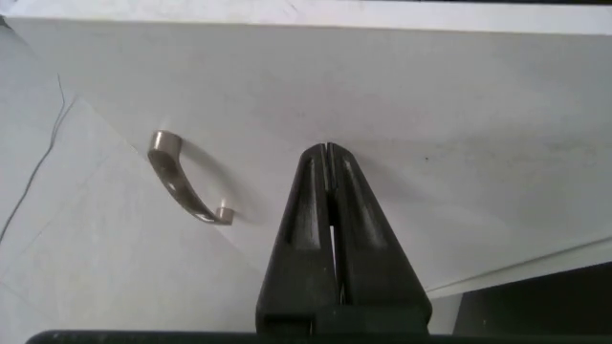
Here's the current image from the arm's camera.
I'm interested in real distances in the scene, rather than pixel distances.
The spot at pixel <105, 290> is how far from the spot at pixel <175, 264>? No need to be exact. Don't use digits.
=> one hundred ninety-five millimetres
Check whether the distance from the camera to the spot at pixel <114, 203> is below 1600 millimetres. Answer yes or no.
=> yes
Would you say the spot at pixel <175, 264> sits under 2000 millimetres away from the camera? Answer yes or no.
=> yes
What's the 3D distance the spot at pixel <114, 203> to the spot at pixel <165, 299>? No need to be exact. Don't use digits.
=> three hundred sixty-one millimetres
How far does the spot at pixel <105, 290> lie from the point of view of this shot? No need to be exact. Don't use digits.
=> eight hundred thirty-eight millimetres
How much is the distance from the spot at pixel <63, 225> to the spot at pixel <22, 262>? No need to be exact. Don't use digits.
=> one hundred forty millimetres
